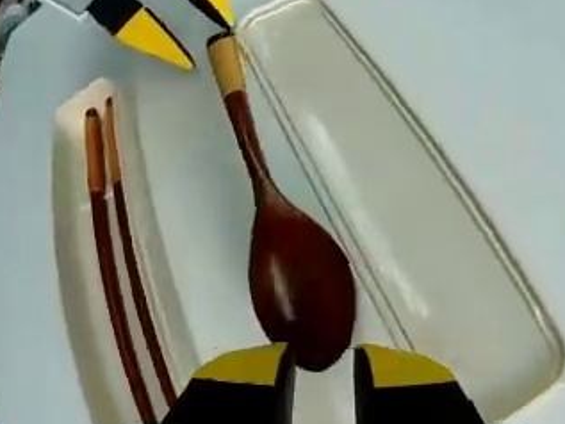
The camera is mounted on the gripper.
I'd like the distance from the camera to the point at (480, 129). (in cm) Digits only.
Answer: 14.5
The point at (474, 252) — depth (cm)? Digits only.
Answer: 12.9
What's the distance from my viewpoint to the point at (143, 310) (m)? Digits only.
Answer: 0.156
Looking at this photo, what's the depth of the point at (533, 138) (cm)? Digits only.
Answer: 13.6
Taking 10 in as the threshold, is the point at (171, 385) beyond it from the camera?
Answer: no
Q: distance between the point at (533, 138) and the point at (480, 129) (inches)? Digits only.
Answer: 1.0
